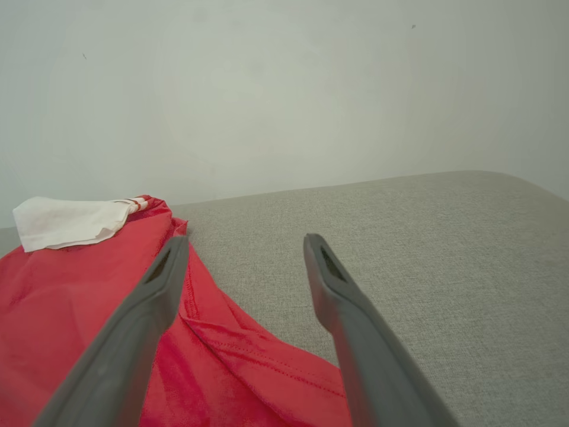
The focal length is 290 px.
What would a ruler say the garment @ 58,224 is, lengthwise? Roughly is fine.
approx. 13 centimetres

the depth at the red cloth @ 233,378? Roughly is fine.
approx. 18 centimetres

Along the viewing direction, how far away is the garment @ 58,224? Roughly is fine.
approx. 33 centimetres

